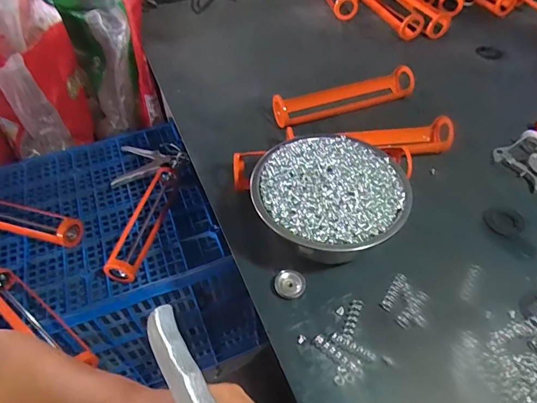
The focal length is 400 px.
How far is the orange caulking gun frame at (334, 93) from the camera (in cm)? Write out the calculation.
Opposite edges: (273, 113), (415, 79)
Physical size ~ 25.3 cm
Apparent size = sqrt((415 - 273)**2 + (113 - 79)**2) = 146 px
Depth = focal length * physical size / apparent size = 400 * 25.3 / 146 = 69.3 cm
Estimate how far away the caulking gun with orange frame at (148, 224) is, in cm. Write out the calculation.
Opposite edges: (170, 143), (120, 282)
Physical size ~ 29.5 cm
Apparent size = sqrt((170 - 120)**2 + (282 - 143)**2) = 148 px
Depth = focal length * physical size / apparent size = 400 * 29.5 / 148 = 79.7 cm
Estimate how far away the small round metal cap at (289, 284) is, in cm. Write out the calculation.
Opposite edges: (273, 284), (305, 284)
Physical size ~ 3.8 cm
Apparent size = 305 - 273 = 32 px
Depth = focal length * physical size / apparent size = 400 * 3.8 / 32 = 47.5 cm
